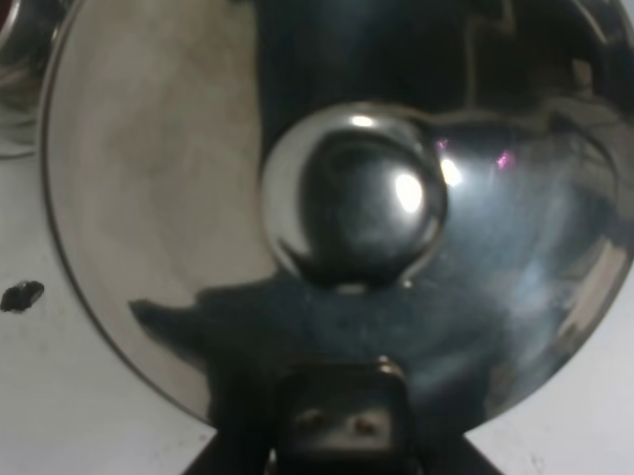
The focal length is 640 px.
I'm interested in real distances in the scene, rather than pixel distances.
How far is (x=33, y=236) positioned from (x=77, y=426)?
0.230 ft

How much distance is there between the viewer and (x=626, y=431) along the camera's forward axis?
0.213 meters

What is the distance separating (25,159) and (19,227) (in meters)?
0.025

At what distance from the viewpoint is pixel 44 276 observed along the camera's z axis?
0.764ft

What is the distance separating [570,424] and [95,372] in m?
0.166

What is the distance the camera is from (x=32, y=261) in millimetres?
232

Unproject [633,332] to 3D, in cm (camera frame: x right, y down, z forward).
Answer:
(10.4, 3.1, 21.1)

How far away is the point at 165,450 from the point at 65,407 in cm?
4.0

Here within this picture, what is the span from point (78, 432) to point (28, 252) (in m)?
0.067

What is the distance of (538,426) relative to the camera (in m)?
0.217

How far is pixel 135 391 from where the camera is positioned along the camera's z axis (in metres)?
0.230

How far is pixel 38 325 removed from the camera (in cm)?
23.2

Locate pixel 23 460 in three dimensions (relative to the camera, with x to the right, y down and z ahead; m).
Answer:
(-0.108, 0.082, 0.238)

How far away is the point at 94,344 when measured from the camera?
0.232 meters

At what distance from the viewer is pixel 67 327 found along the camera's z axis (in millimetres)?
232

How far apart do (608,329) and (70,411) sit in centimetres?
18.8

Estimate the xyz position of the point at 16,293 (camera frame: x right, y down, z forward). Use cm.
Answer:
(-10.9, 2.0, 23.4)

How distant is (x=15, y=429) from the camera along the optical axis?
0.776 ft
